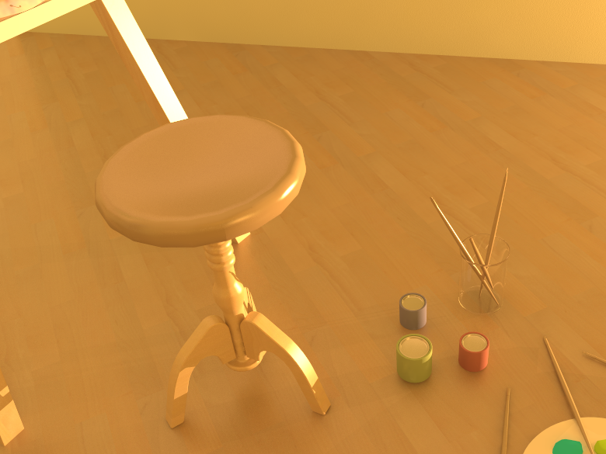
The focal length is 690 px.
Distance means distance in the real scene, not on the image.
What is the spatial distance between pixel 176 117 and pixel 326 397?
0.73 m

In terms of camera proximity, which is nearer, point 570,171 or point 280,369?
point 280,369

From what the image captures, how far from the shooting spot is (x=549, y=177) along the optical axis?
194cm

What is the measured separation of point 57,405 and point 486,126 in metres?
1.50

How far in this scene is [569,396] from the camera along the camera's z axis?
4.36 feet

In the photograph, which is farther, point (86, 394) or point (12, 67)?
point (12, 67)

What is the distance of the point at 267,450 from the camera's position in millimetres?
1320

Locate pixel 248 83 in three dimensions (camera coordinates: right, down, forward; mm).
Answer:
(-207, -543, 2624)

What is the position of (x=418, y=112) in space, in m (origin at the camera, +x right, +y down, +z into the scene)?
(0.39, -0.38, 2.31)

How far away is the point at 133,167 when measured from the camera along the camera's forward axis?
1.16 m

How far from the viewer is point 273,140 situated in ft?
3.85

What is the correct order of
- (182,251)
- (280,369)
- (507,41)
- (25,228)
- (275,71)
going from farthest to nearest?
(275,71) → (507,41) → (25,228) → (182,251) → (280,369)

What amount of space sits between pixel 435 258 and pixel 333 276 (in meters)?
0.26

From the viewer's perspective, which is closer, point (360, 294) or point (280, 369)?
point (280, 369)

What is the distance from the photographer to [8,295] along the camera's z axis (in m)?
1.77

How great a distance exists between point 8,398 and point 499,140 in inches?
60.3

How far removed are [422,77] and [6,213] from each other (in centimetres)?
148

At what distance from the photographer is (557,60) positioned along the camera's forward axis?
2498 mm

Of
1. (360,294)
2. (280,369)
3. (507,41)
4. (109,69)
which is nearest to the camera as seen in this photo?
(280,369)

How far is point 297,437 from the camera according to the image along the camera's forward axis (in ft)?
4.39

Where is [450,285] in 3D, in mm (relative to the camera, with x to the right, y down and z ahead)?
(350, 140, 1631)

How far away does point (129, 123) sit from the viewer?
246 cm

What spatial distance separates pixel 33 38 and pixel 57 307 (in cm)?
198
